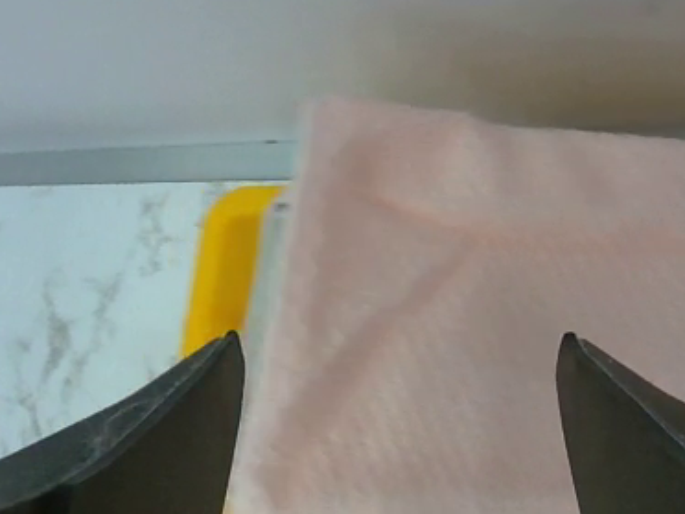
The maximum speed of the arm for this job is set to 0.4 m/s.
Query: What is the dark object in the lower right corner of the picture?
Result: It is most likely one of the gripper's fingers.
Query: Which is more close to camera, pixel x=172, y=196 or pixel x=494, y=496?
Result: Pixel x=494, y=496.
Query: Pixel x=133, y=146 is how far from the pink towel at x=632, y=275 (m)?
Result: About 0.28 m.
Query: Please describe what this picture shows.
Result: A pale pink cloth with soft creases lies over something beside a yellow-edged object on a white marble-patterned surface, with two dark gripper fingers visible at the lower edges.
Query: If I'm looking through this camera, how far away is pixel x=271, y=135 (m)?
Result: About 0.36 m.
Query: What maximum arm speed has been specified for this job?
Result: 0.4 m/s
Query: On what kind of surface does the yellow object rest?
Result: A white, marble-patterned surface
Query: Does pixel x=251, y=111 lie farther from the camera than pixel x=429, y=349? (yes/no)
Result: Yes.
